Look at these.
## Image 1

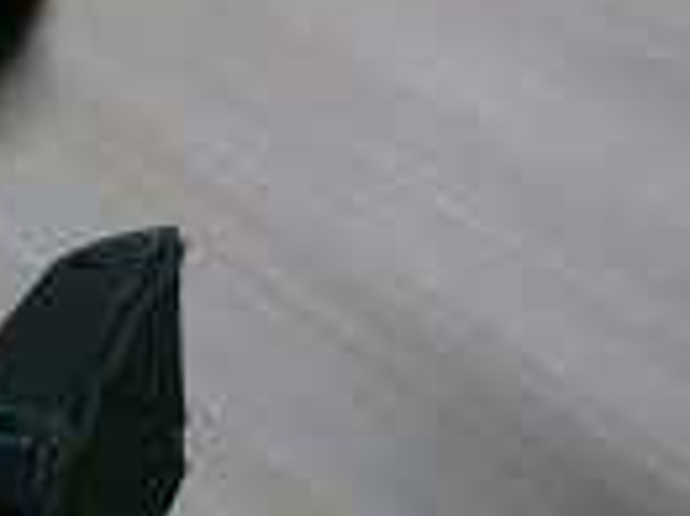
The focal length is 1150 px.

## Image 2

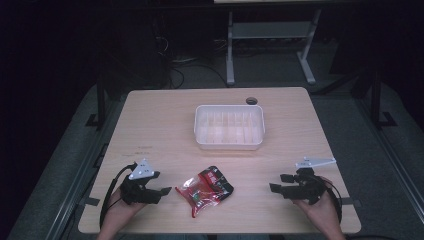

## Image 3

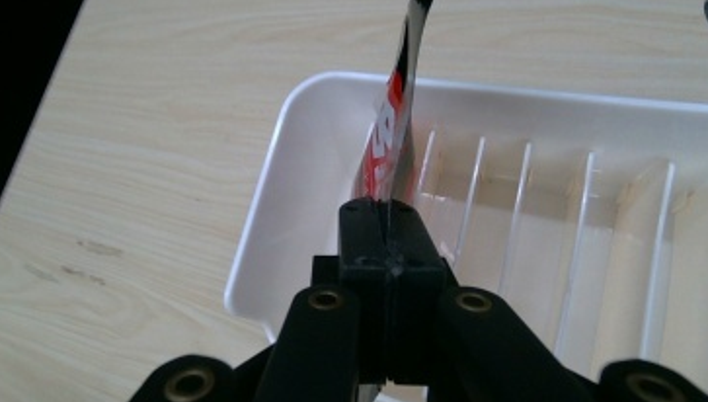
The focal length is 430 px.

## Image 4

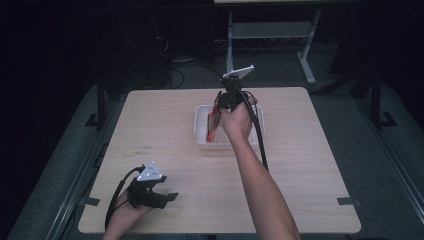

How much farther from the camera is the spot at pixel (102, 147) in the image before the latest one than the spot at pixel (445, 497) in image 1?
21.0 centimeters
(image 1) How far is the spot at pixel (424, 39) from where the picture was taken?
18.3 centimeters
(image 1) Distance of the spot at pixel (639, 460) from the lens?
14.2 centimeters
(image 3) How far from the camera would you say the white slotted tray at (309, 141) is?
22.6 centimeters
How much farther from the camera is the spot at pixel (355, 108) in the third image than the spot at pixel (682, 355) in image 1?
7.7 centimeters
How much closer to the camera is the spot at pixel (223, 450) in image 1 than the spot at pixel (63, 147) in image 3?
21.1 centimeters
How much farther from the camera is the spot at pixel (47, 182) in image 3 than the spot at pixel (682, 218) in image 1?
21.4 centimeters
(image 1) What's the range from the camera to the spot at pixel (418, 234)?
16.7 centimeters
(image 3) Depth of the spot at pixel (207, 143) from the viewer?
32.7 centimeters
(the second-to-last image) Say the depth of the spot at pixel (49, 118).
38.9 centimeters
